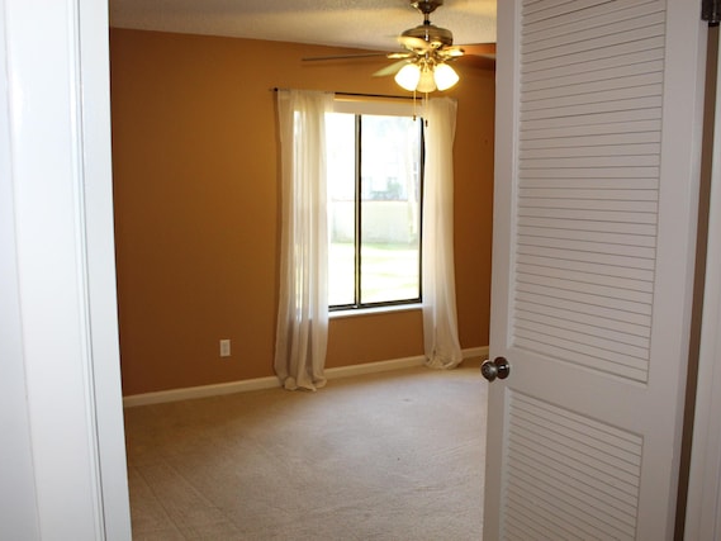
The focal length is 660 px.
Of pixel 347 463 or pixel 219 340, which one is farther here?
pixel 219 340

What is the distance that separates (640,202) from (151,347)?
12.0 feet

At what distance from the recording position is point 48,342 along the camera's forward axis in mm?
770

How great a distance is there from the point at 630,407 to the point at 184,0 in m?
3.10

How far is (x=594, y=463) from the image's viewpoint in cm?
180

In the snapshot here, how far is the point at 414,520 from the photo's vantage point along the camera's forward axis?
9.89 feet

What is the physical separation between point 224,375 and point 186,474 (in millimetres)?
1372

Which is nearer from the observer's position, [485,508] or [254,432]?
[485,508]

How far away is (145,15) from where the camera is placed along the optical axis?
3.93 meters

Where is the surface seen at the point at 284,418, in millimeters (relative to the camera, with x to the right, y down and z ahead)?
(-498, 970, 4307)

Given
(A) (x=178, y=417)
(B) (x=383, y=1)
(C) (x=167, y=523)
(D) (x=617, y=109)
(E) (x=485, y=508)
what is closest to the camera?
(D) (x=617, y=109)

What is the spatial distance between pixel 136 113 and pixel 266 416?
2.17m

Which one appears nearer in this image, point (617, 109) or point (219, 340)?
point (617, 109)

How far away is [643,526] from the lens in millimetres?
1686

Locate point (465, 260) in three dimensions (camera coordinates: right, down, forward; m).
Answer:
(0.92, -0.09, 5.79)

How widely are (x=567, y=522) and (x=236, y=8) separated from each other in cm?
319

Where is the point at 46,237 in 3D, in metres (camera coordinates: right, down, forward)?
(-0.36, -0.04, 0.75)

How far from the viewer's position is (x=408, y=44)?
3.48 metres

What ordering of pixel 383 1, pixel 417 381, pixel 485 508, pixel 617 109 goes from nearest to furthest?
pixel 617 109, pixel 485 508, pixel 383 1, pixel 417 381

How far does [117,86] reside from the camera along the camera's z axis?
166 inches

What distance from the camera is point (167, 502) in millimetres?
3171

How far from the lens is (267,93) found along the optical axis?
471 cm

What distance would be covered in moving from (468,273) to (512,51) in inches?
155
